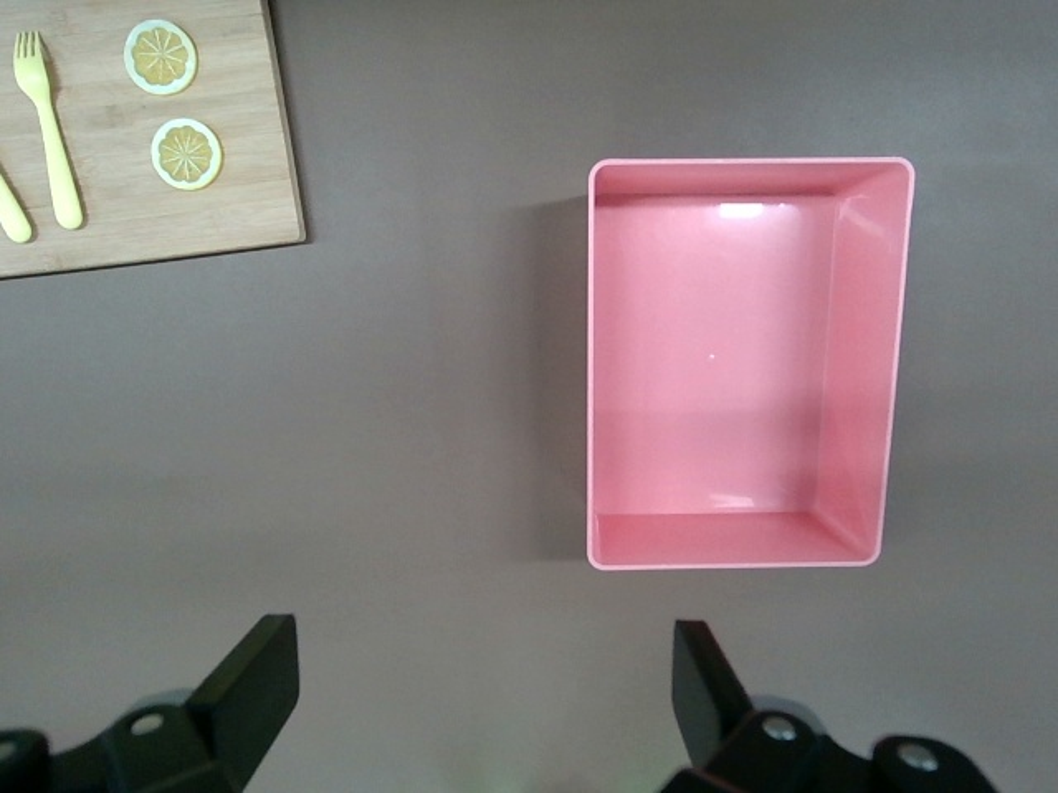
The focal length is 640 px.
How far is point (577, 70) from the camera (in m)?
0.549
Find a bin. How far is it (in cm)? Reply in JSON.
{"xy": [726, 365], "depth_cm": 59.4}
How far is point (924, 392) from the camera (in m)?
0.598
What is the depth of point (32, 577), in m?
0.631
